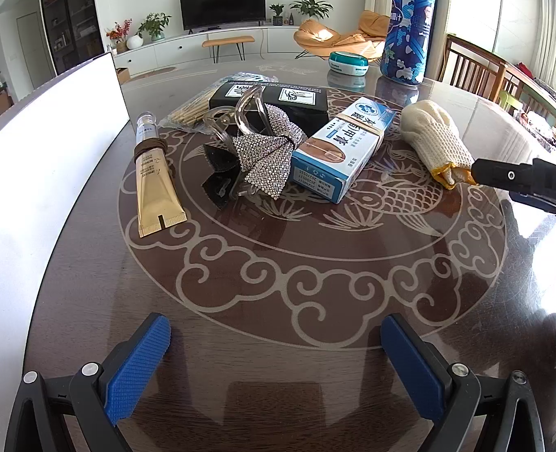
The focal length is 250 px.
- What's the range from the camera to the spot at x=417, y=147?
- 200 millimeters
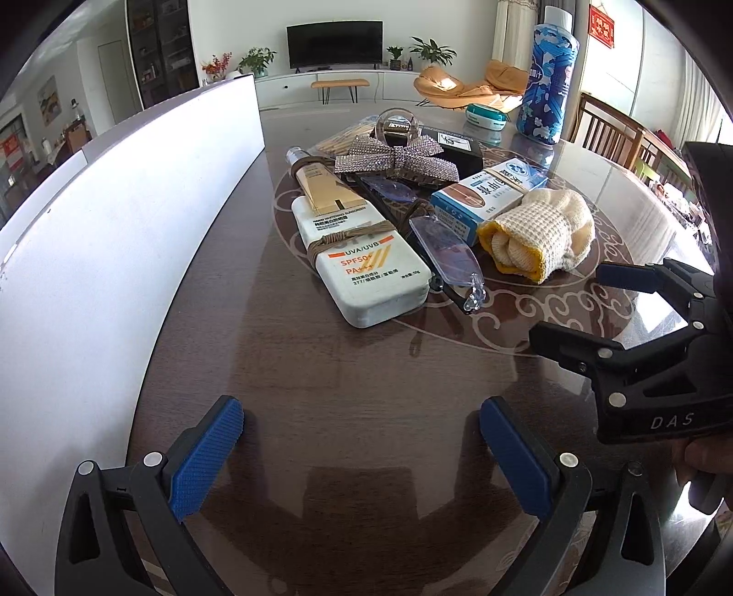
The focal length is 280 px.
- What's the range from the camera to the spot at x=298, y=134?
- 316 millimeters
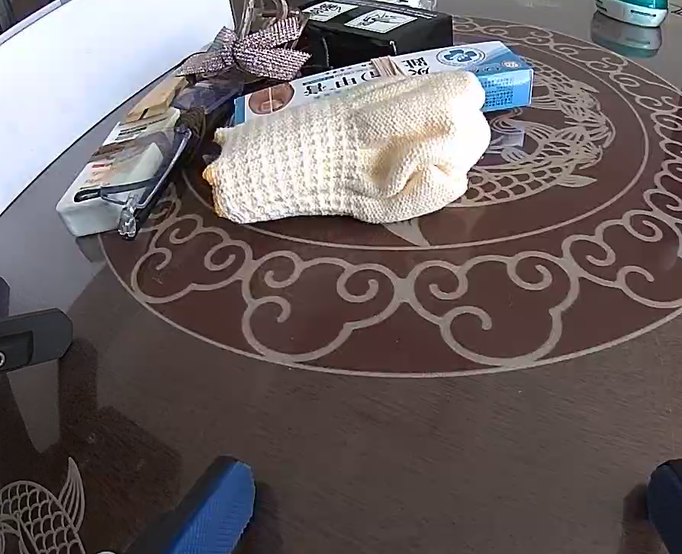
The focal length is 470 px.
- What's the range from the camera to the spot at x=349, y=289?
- 156 millimeters
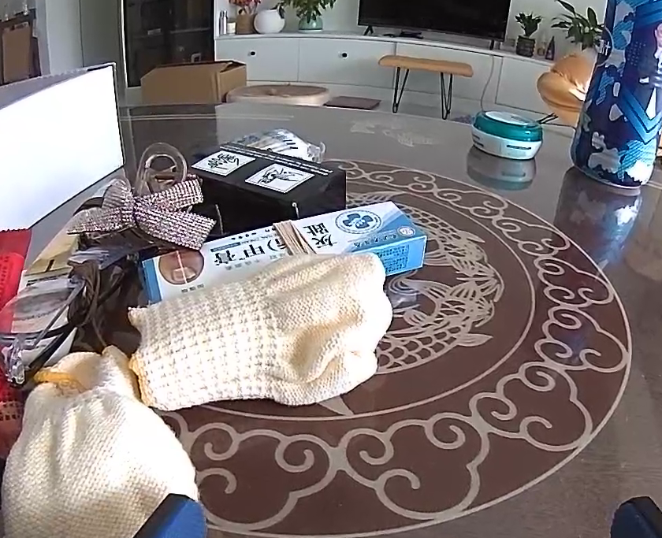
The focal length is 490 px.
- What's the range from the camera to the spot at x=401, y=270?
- 256 millimeters
